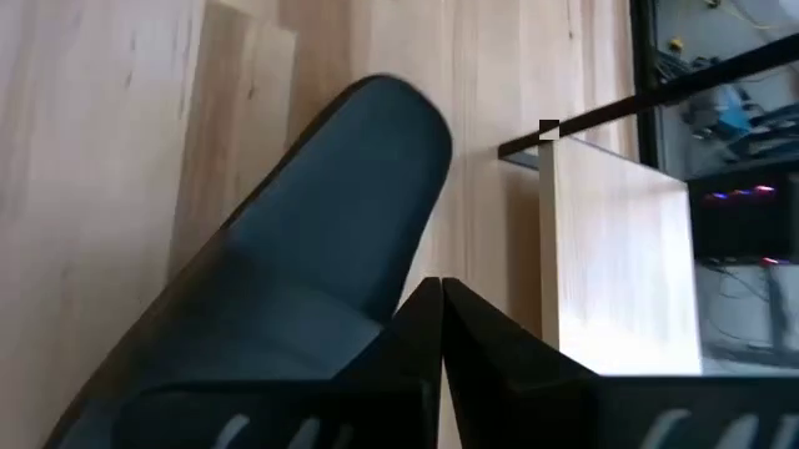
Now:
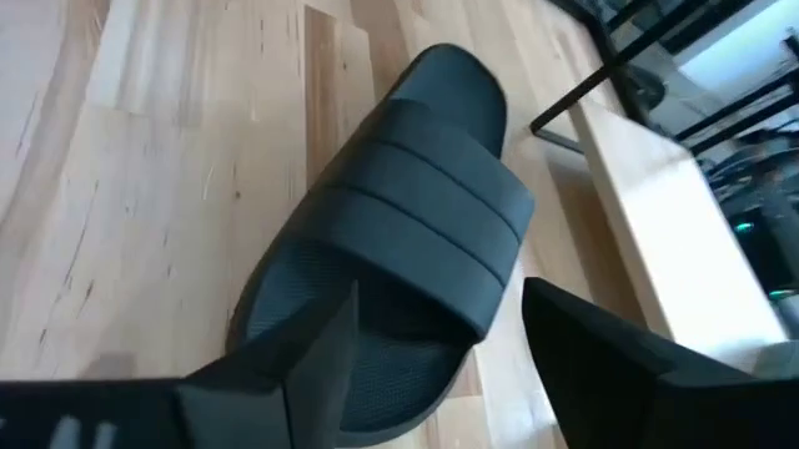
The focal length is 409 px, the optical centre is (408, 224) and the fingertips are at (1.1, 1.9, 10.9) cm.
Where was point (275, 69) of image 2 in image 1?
[143, 113]
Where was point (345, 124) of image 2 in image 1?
[235, 182]
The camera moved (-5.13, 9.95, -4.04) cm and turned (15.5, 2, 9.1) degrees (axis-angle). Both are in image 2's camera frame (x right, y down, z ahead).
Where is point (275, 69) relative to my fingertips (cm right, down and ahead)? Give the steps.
Same point in image 1: (143, 113)
Lens distortion: small
With the camera's turn undone = (143, 113) rotated by (-15.5, -2, -9.1) degrees = (123, 269)
Parallax in y = 269 - 69 = 200 px
Pixels from centre = 269 - 224 = 45 px
Depth = (focal length × move down - pixels from centre × move ahead) / parallax = (409 × 9.95 - 45 × (-4.04)) / 200 = (4069.55 - (-181.8)) / 200 = 4251.35 / 200 = 21.3 cm
Right of the camera = (x - centre x) × depth / focal length = (275 - 408) × 21.3 / 409 = -6.9 cm
Down from the camera = (y - centre y) × depth / focal length = (69 - 224) × 21.3 / 409 = -8.1 cm
Offset = (right, down, depth) - fingertips = (-6.9, -8.1, 21.3) - (1.1, 1.9, 10.9) = (-8.0, -10.0, 10.4) cm
Between the fingers? no
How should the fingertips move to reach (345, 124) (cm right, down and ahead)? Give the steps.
Same point in image 1: (235, 182)
Lens distortion: small
With the camera's turn undone = (235, 182) rotated by (-15.5, -2, -9.1) degrees = (219, 324)
Parallax in y = 324 - 124 = 200 px
Pixels from centre = 324 - 224 = 100 px
Depth = (focal length × move down - pixels from centre × move ahead) / parallax = (409 × 9.95 - 100 × (-4.04)) / 200 = (4069.55 - (-404)) / 200 = 4473.55 / 200 = 22.4 cm
Right of the camera = (x - centre x) × depth / focal length = (345 - 408) × 22.4 / 409 = -3.5 cm
Down from the camera = (y - centre y) × depth / focal length = (124 - 224) × 22.4 / 409 = -5.5 cm
Offset = (right, down, depth) - fingertips = (-3.5, -5.5, 22.4) - (1.1, 1.9, 10.9) = (-4.6, -7.4, 11.5) cm
Between the fingers? no
